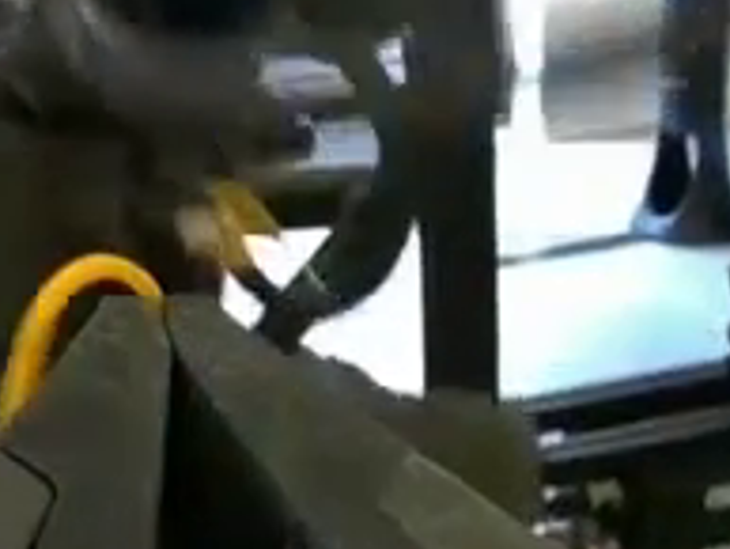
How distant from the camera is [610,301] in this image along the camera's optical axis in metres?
2.457

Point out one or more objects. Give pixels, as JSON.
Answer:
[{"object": "tan band", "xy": [43, 323]}]

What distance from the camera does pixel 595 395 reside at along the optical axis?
2.775ft

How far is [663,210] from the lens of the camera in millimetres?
2691

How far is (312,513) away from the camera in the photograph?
7.1 centimetres

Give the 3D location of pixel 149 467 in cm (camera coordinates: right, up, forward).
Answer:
(-1.3, -1.1, 7.2)

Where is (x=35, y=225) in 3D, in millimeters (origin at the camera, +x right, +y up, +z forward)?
(-53, 8, 196)

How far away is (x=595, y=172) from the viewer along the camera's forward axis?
2.831 meters

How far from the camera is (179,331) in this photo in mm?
95

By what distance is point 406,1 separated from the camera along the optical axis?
214 mm

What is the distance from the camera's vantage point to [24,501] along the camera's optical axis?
6.6 cm
